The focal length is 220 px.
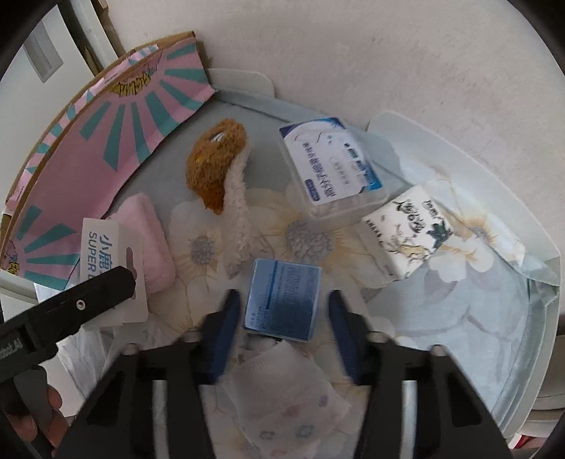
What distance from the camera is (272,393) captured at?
7.4cm

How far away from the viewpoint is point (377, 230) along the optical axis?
11.2 centimetres

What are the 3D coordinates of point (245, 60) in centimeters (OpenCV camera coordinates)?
(-3.5, -16.9, 14.9)

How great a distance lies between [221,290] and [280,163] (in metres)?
0.100

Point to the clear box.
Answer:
[335, 173]

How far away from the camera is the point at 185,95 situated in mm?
166

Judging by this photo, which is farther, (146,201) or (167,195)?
(167,195)

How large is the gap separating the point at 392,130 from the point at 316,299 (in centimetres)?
14.0

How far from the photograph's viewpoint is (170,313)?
0.413ft

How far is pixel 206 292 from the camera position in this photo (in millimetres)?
129

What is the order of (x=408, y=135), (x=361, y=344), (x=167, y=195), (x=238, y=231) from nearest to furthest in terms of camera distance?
(x=361, y=344), (x=238, y=231), (x=408, y=135), (x=167, y=195)

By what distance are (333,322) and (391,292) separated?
0.046m

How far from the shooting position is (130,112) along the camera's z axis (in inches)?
5.05

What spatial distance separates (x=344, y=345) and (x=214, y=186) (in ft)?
0.364

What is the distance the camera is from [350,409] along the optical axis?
96 millimetres

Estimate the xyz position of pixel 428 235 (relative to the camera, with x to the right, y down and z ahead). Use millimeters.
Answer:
(87, -4, 109)

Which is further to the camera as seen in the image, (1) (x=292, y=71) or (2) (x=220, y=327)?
(1) (x=292, y=71)

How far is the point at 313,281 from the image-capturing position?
3.76 inches
